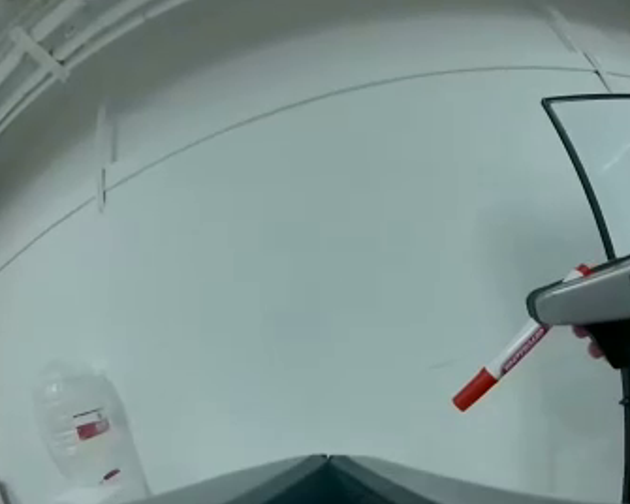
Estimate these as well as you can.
Operator: Does the camera see pixel (149,339) from a shorter distance than pixel (151,166)? Answer in JSON.
Robot: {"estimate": true}
Operator: Between pixel (489,427) and pixel (251,151), which is at greater depth? Answer in JSON.
Robot: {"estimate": "pixel (251,151)"}
Operator: What's the distance to pixel (405,371) from the camera position? Answer in centimeters. A rough figure will do. Answer in JSON.
Robot: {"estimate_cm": 80}
Operator: At what distance from the camera does pixel (311,313) appear? Answer in centimeters. A rough figure will do. Answer in JSON.
Robot: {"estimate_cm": 90}
Operator: Does pixel (194,476) fall at a range of less than 50 cm from the camera? Answer in JSON.
Robot: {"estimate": false}
Operator: dist pixel (405,371) to pixel (149,339)? Answer in centimeters. A rough figure will do. Answer in JSON.
Robot: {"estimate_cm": 96}
